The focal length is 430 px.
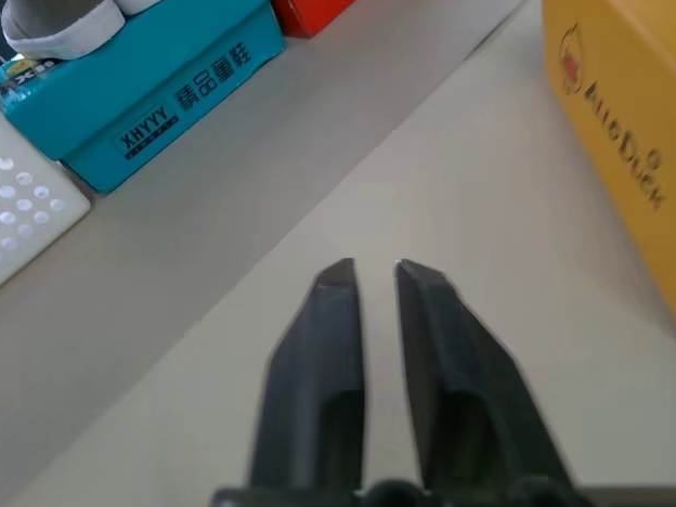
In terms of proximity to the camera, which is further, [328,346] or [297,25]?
[297,25]

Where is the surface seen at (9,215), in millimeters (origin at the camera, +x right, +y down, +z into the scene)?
(-207, -24, 266)

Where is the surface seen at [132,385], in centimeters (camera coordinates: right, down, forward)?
(-9.7, 6.2, 19.9)

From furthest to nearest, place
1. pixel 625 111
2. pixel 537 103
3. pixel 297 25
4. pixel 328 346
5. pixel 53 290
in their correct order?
1. pixel 297 25
2. pixel 53 290
3. pixel 537 103
4. pixel 625 111
5. pixel 328 346

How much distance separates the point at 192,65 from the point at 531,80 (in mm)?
235

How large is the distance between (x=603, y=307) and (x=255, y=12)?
0.314m

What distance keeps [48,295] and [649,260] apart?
31.7 cm

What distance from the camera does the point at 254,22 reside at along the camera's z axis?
0.329m

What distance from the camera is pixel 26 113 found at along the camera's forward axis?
257 mm

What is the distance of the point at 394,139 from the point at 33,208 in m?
0.235

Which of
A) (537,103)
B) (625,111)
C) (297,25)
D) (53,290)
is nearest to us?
(625,111)

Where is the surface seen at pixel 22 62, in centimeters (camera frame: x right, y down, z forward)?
(-21.4, -13.0, 28.5)

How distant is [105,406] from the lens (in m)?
0.197

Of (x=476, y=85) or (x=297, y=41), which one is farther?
(x=297, y=41)

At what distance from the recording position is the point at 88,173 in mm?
303

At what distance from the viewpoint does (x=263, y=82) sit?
0.336 meters

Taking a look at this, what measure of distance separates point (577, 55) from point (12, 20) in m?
0.316

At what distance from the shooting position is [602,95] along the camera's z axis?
0.154 m

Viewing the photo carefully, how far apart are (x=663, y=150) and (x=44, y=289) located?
326 mm

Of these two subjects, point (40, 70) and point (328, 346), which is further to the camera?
point (40, 70)

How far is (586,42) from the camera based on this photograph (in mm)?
160

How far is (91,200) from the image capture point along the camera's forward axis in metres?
0.317

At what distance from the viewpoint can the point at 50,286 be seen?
0.272 metres
